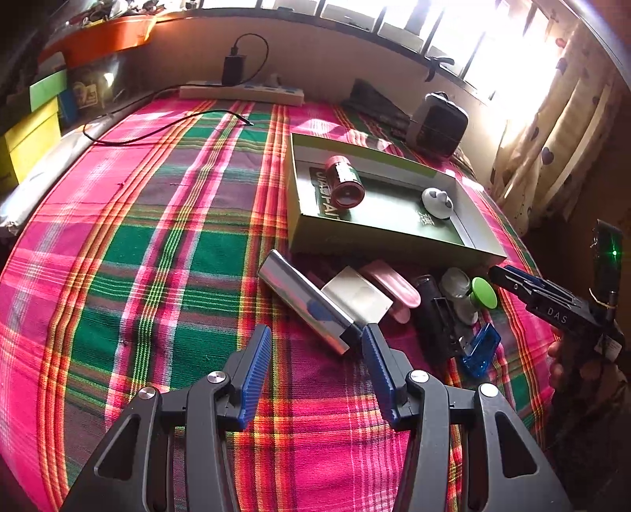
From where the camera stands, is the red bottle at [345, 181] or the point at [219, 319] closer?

point at [219, 319]

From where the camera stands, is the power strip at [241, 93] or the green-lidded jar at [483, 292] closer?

green-lidded jar

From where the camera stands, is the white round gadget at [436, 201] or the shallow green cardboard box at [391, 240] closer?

shallow green cardboard box

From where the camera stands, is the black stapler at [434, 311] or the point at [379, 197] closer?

black stapler at [434, 311]

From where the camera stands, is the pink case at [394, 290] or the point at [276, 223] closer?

pink case at [394, 290]

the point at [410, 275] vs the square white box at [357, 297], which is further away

point at [410, 275]

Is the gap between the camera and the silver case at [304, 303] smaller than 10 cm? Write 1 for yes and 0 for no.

0

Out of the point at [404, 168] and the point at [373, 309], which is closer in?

point at [373, 309]

